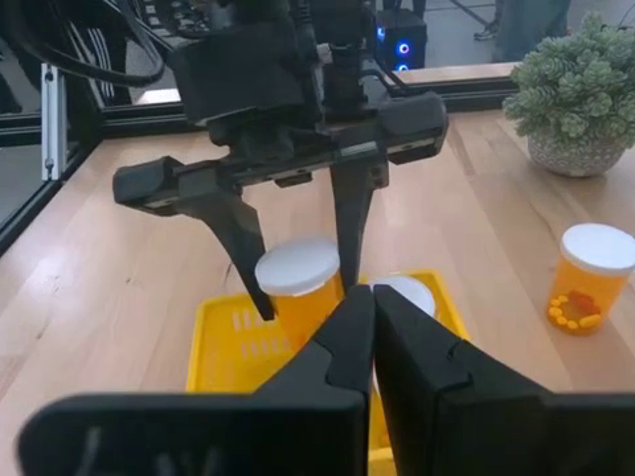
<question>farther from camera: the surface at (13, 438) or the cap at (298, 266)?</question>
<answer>the surface at (13, 438)</answer>
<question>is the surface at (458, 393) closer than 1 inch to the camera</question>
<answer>nope</answer>
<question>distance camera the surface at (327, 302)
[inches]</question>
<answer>about 8.5 inches</answer>
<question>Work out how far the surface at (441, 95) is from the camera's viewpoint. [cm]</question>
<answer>about 56.9 centimetres</answer>
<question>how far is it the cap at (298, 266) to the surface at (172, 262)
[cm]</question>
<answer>about 19.9 centimetres</answer>
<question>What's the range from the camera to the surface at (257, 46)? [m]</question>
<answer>about 0.182 metres</answer>
